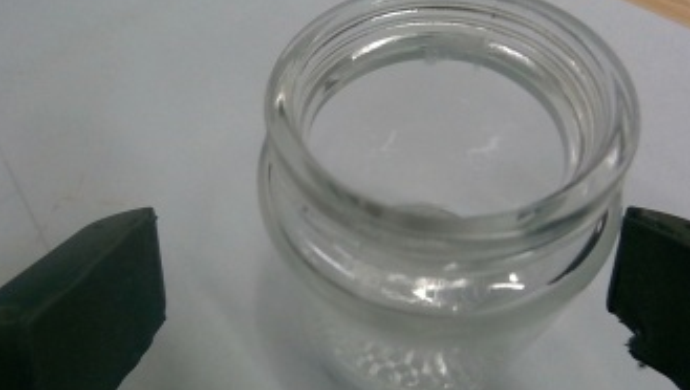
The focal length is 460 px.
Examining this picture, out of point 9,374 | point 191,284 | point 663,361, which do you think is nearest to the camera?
point 9,374

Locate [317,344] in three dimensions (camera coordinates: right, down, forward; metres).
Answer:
(-0.009, 0.051, 0.153)

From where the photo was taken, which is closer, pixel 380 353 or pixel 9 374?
pixel 9 374

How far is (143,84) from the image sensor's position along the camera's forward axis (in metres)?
0.235

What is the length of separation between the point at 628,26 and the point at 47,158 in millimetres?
292

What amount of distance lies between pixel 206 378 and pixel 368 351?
0.178 feet

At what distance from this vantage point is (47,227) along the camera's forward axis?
18.9cm

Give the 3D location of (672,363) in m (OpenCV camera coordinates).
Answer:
(0.056, 0.029, 0.077)

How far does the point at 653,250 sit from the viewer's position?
7.9 cm

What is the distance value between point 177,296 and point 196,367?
0.028 metres

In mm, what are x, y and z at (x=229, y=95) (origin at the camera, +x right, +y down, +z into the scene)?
(-57, -49, 225)

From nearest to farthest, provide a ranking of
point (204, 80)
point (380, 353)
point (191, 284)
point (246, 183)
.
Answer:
point (380, 353) → point (191, 284) → point (246, 183) → point (204, 80)

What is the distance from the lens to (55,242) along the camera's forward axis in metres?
0.184

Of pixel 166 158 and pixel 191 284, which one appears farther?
pixel 166 158

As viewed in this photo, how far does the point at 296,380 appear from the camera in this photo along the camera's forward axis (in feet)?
0.483

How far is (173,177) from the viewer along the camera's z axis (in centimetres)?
19.9

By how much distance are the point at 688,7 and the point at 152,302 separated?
0.317 m

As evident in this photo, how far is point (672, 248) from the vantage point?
0.076m

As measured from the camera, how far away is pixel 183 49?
248 mm

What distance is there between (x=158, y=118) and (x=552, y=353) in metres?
0.195

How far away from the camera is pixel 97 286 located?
67 mm

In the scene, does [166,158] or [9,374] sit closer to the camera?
[9,374]
